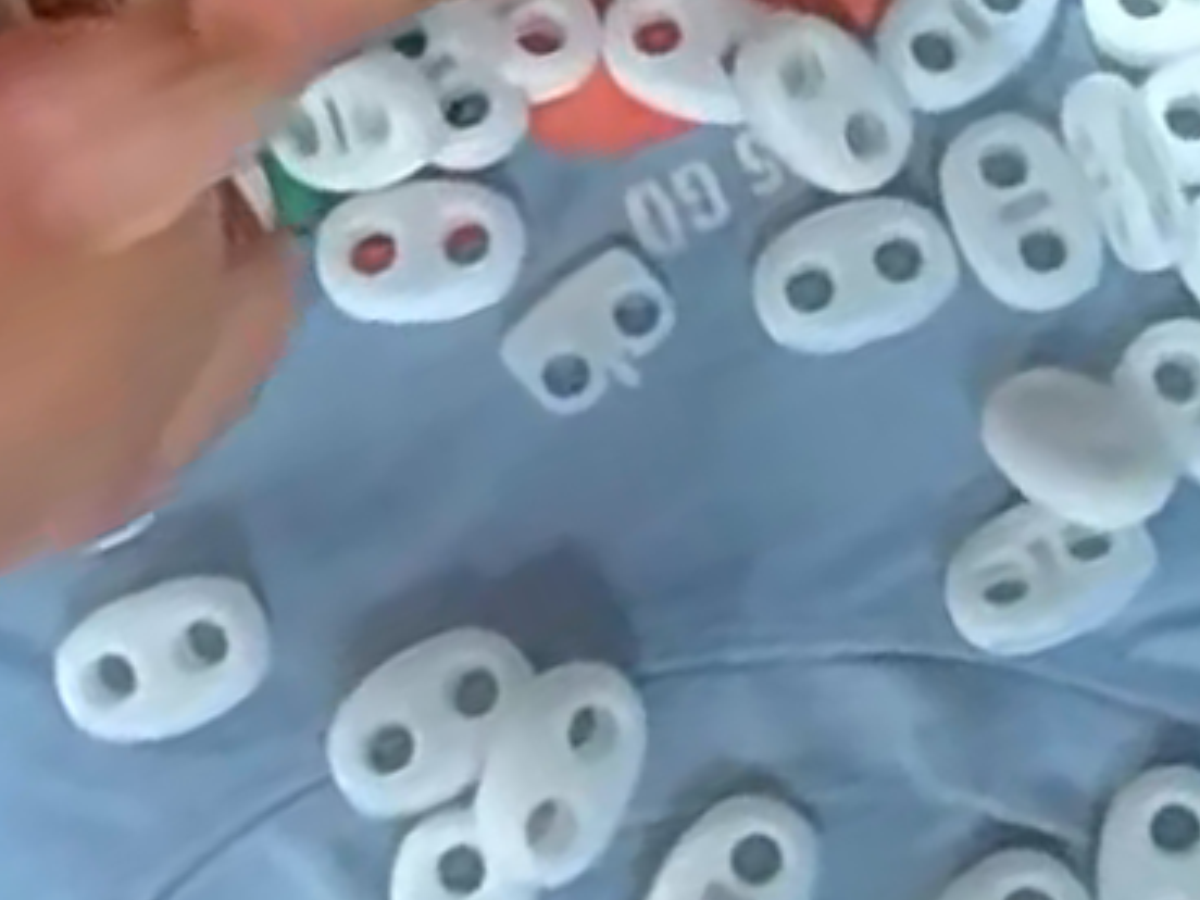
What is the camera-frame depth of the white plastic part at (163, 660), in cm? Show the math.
Edge pixels: (54, 660), (271, 660)
Real size across the line of sight ≈ 2.3 cm
Size in the image = 271 - 54 = 217 px
Focal length ≈ 2250 px
Distance = focal length × real size / size in the image = 2250 × 2.3 / 217 = 23.8 cm
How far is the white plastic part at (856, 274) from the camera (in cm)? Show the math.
Edge pixels: (754, 274), (961, 274)
Real size across the line of sight ≈ 2.3 cm
Size in the image = 961 - 754 = 207 px
Distance = focal length × real size / size in the image = 2250 × 2.3 / 207 = 25.0 cm
